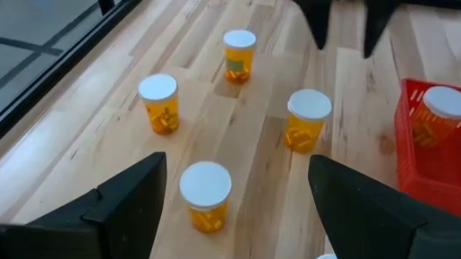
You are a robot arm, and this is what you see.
- If the image is rotated 180 degrees, which side of the translucent orange pill bottle at (x=205, y=179) does the unlabeled orange pill bottle at (x=310, y=103) end up on: right or left?
- left
- Should I tell a person facing the camera to turn to their right from the translucent orange pill bottle at (x=205, y=179) to find the unlabeled orange pill bottle at (x=310, y=103)?
- no
